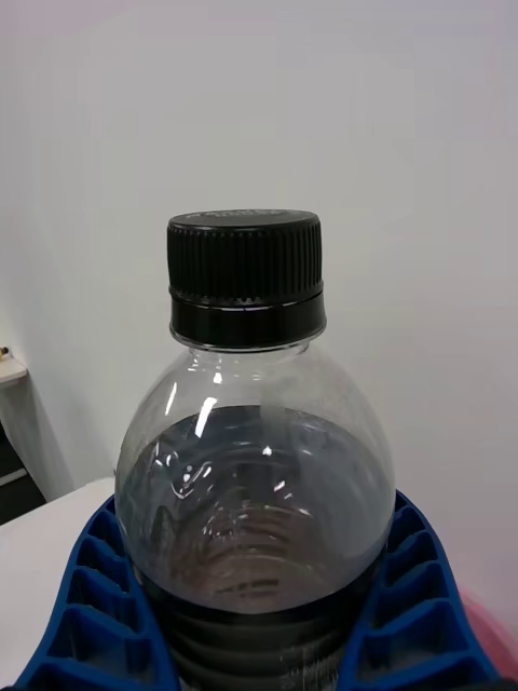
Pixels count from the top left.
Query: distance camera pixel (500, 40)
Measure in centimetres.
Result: 20.5cm
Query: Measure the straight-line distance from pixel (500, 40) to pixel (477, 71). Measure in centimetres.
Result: 1.4cm
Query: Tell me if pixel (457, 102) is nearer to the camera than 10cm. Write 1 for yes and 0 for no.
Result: 0
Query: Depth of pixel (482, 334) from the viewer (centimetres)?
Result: 25.1cm
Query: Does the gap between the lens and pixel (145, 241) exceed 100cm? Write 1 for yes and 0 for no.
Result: 0
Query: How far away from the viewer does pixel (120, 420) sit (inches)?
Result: 34.0in
